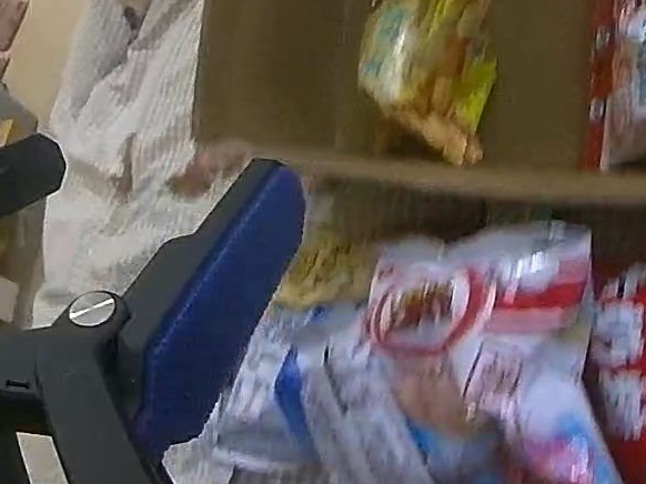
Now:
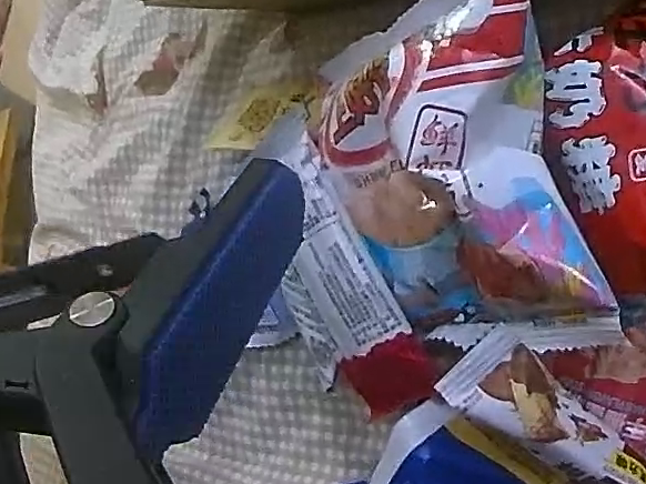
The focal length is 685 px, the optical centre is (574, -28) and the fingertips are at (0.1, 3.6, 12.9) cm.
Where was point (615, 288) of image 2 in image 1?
out of view
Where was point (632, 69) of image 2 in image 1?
out of view
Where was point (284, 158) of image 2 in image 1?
[335, 338]
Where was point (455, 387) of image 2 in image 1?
out of view
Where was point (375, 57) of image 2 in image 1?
[438, 278]
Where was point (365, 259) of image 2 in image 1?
[405, 437]
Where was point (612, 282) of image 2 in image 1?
out of view
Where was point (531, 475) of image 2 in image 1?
out of view
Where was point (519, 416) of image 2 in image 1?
out of view
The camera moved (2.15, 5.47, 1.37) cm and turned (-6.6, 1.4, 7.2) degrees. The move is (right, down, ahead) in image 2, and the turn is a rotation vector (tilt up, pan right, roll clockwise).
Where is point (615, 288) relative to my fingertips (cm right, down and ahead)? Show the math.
Same point in image 1: out of view, so can't triangulate
Estimated depth ≈ 18.2 cm
Right of the camera ≈ 1.2 cm
Down from the camera ≈ 9.1 cm
From the fingertips = (right, down, depth) − fingertips = (1.2, 9.1, 18.2) − (0.1, 3.6, 12.9) = (1.1, 5.5, 5.3) cm
Between the fingers? no
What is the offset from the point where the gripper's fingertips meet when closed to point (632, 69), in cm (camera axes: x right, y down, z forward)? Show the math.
Same point in image 1: out of view, so can't triangulate
Estimated depth ≈ 19.4 cm
Right of the camera = (x − centre x) × depth / focal length = (632 − 574) × 19.4 / 685 = 1.6 cm
Down from the camera = (y − centre y) × depth / focal length = (69 − (-28)) × 19.4 / 685 = 2.7 cm
From the fingertips = (right, down, depth) − fingertips = (1.6, 2.7, 19.4) − (0.1, 3.6, 12.9) = (1.5, -0.9, 6.5) cm
Between the fingers? no
